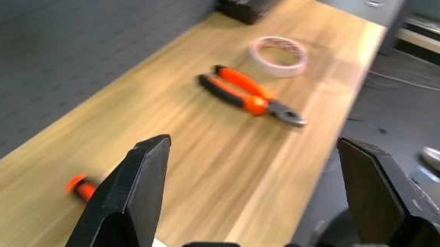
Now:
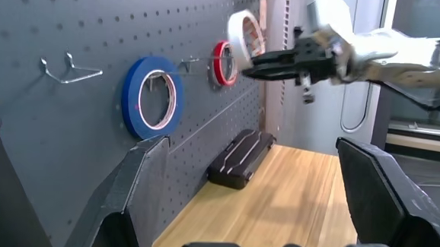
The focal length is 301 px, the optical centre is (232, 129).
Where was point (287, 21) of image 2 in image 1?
out of view
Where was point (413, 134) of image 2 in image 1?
[430, 34]
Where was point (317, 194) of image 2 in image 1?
[329, 44]
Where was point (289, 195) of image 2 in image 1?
[300, 40]
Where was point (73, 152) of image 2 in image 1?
out of view
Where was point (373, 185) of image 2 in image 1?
on the gripper
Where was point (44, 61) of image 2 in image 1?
out of view
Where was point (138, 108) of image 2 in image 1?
out of view
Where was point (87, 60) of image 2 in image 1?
out of view
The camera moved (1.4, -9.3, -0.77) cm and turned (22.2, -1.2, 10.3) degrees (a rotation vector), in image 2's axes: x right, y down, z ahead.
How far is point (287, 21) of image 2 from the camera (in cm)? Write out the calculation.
Match in image 1: out of view, so can't triangulate
Estimated depth ≈ 93.3 cm
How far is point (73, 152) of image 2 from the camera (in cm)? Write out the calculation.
Match in image 1: out of view, so can't triangulate
Estimated depth ≈ 31.1 cm
